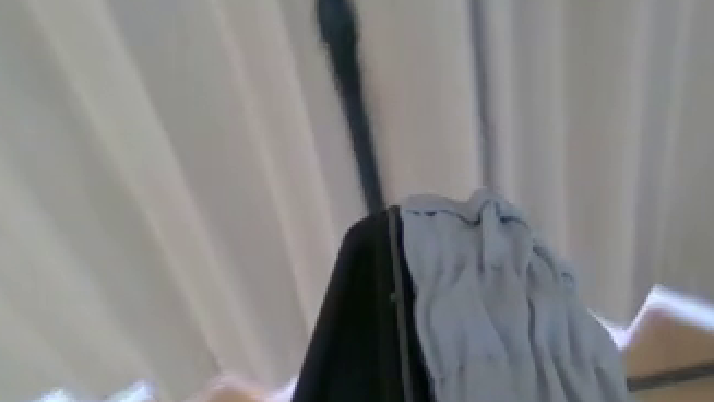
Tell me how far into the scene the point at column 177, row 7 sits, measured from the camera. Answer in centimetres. 84 centimeters
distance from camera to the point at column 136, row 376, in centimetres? 130 centimeters
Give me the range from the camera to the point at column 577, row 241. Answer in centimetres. 117 centimeters
